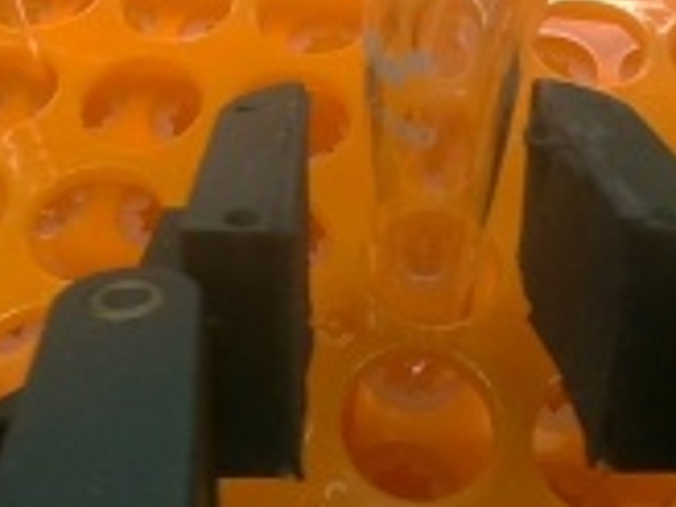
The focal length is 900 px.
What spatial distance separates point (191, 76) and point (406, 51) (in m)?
0.07

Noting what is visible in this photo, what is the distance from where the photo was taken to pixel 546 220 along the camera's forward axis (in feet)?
0.30

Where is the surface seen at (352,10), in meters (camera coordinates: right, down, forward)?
(0.002, -0.041, 0.148)

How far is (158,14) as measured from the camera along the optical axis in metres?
0.15

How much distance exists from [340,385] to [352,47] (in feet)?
0.19

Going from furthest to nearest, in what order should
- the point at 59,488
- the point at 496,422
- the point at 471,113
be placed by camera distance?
the point at 496,422, the point at 471,113, the point at 59,488

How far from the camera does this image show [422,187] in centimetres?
8.9

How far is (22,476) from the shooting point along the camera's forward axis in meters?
0.06

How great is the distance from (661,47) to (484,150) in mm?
72

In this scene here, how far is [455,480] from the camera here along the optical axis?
0.350 ft

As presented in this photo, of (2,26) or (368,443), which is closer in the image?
(368,443)

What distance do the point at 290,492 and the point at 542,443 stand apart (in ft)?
0.10

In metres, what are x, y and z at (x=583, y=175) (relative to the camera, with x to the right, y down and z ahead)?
(0.023, -0.007, 0.082)

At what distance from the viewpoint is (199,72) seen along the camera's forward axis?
0.451 ft

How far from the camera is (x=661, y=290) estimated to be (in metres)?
0.07

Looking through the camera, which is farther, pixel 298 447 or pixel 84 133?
pixel 84 133

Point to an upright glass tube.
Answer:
(463,26)

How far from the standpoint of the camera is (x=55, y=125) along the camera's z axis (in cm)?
13.1
